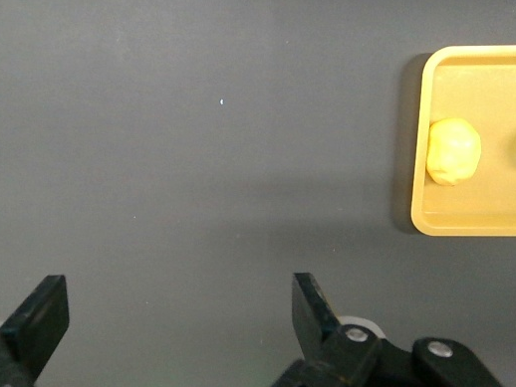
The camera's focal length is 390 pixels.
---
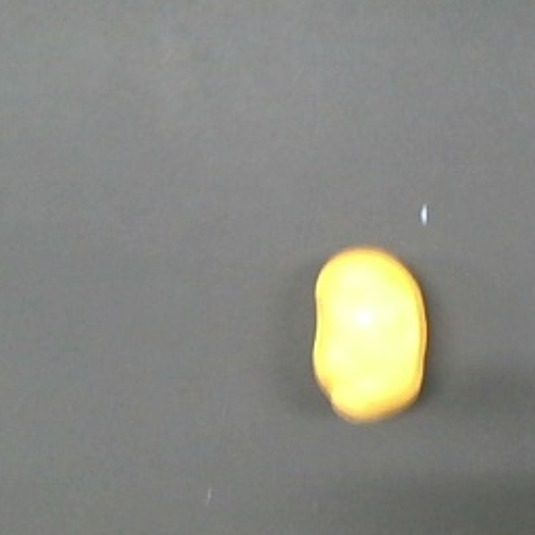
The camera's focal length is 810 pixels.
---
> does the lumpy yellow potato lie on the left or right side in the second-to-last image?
right
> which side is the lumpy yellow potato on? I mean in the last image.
right
